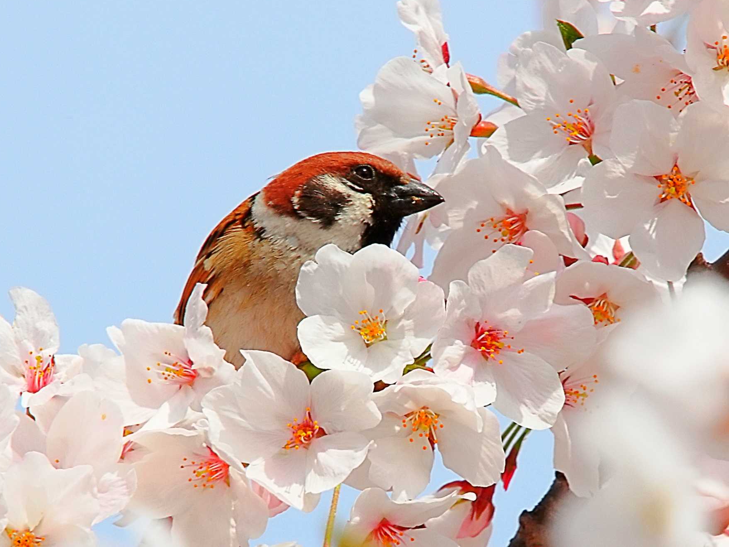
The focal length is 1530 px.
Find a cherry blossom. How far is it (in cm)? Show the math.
Pixel: (511, 338)
Edges: (482, 259), (545, 427)
Span in pixels = sqrt((545 - 482)**2 + (427 - 259)**2) = 179 px
True span ~ 3.2 cm
Depth = focal length * true span / span in pixels = 1530 * 3.2 / 179 = 27.4 cm
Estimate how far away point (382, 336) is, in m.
0.27
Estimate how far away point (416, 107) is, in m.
0.32
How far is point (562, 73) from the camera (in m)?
0.29
